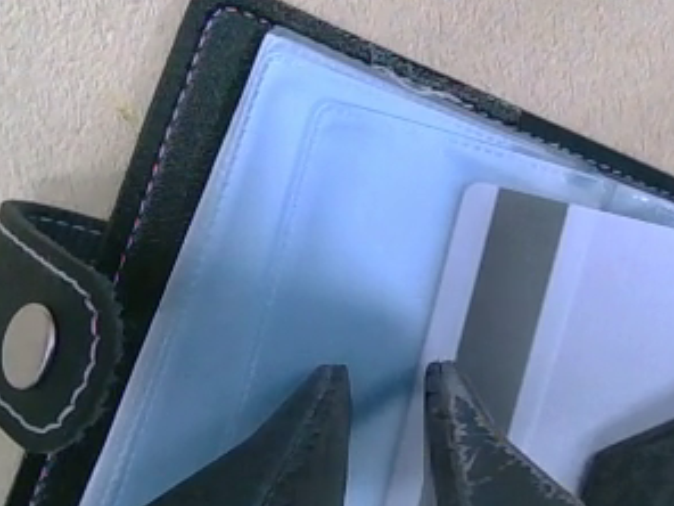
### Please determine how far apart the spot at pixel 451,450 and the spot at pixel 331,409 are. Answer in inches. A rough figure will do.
1 inch

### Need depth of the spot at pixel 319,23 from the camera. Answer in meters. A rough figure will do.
0.14 meters

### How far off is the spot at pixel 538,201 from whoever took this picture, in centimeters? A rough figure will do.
15 centimeters

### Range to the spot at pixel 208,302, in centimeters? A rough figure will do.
14 centimeters

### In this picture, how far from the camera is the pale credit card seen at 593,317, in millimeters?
153 millimeters

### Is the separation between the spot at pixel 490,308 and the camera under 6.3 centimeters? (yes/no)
No

